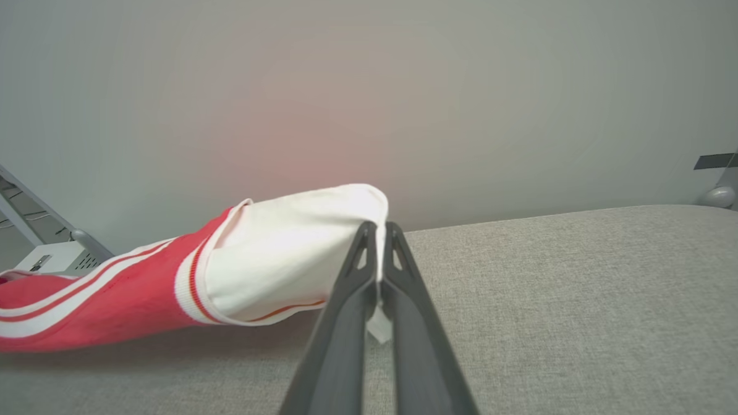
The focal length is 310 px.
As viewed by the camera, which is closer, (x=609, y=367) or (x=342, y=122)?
(x=609, y=367)

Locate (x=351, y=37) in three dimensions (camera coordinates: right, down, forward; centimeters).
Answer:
(-1.6, -15.8, 27.7)

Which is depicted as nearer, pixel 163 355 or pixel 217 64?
pixel 163 355

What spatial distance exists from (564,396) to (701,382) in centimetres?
6.9

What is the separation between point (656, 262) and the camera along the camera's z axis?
0.199m

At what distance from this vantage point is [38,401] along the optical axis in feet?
0.708

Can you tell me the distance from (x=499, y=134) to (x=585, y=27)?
0.117 m

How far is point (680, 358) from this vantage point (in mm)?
153

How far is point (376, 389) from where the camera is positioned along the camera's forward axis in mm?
175

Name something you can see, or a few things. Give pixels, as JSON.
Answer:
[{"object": "garment", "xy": [282, 258]}]

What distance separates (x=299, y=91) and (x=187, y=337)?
0.819ft

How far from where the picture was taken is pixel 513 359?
0.173 meters

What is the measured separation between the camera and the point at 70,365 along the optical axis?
0.777ft

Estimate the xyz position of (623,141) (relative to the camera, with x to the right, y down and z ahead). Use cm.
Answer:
(28.5, -7.3, 32.9)

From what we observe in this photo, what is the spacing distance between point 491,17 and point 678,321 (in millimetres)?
258

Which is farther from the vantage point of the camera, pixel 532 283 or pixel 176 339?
pixel 176 339

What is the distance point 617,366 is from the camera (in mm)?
158

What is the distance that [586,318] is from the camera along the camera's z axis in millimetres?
181
